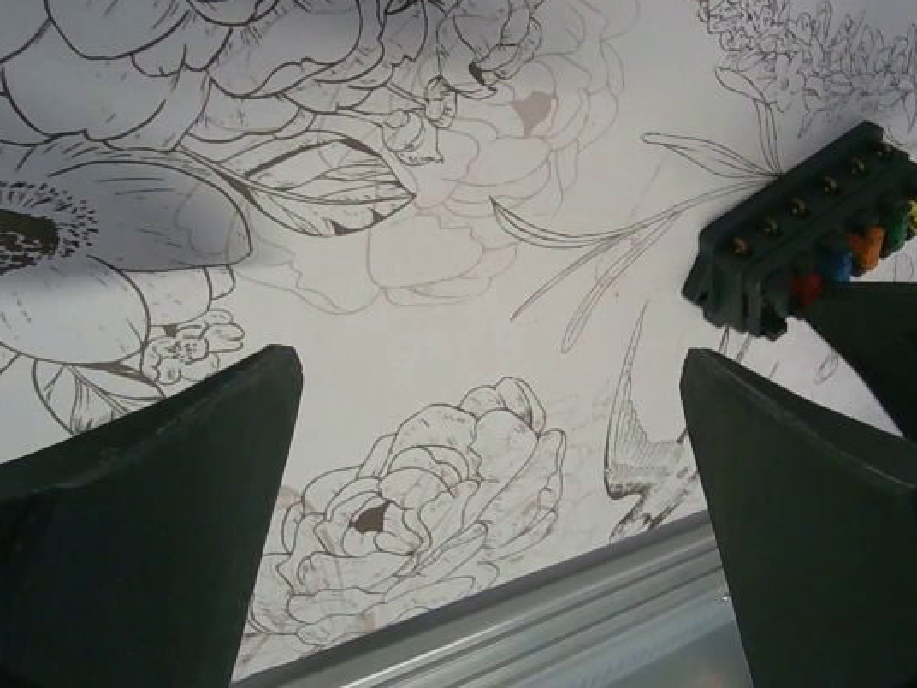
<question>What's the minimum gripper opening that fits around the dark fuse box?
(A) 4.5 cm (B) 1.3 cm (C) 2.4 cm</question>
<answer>A</answer>
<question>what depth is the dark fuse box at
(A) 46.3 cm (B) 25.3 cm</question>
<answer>B</answer>
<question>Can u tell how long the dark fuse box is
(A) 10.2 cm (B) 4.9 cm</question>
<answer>A</answer>
